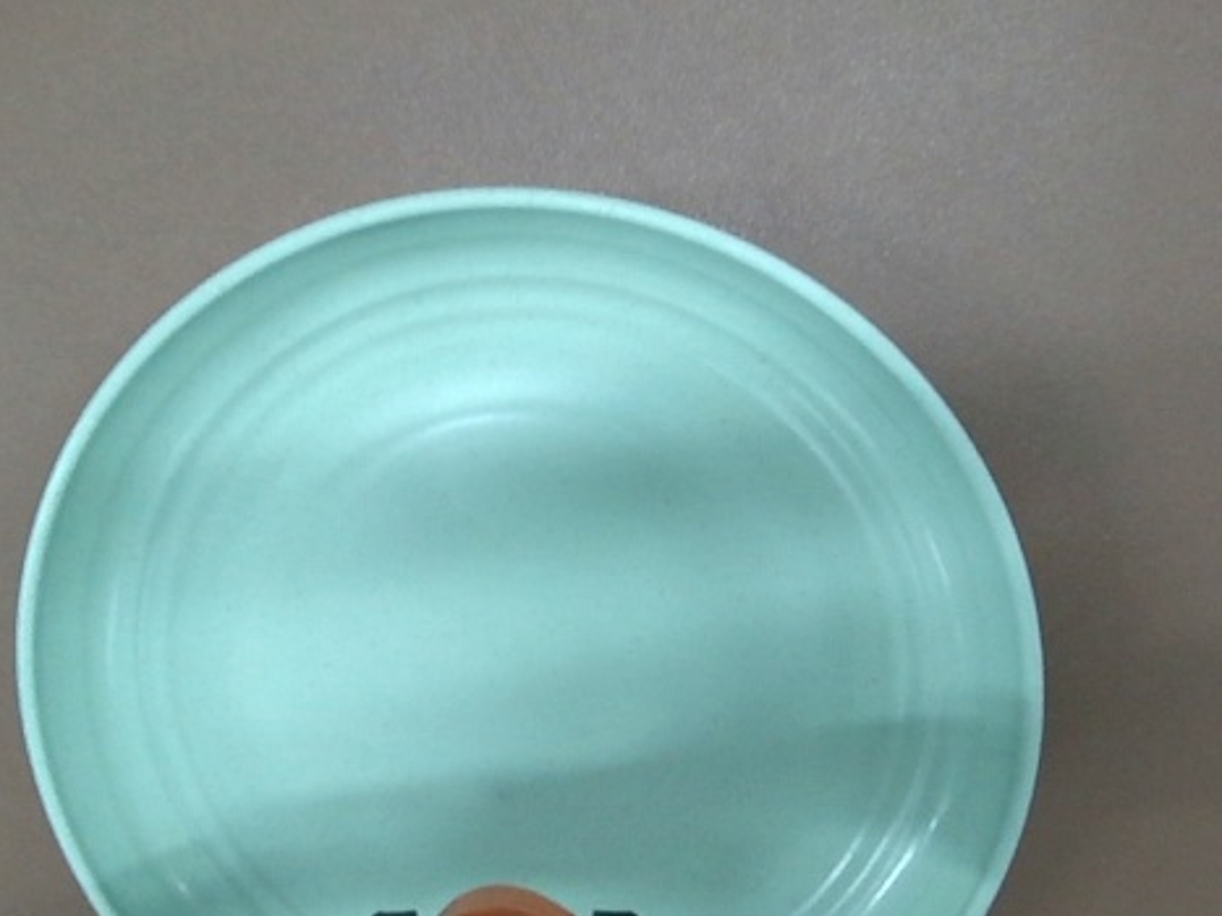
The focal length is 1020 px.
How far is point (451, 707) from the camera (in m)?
0.216
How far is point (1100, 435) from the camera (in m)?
0.196
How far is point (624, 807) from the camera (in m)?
0.218
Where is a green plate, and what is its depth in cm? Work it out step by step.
Pixel: (508, 579)
Opposite edges: (22, 589), (1040, 661)
Apparent size = √((1040 - 22)² + (661 - 589)²) = 1021 px
True size ≈ 19.1 cm
Depth = focal length × true size / apparent size = 1020 × 19.1 / 1021 = 19.1 cm
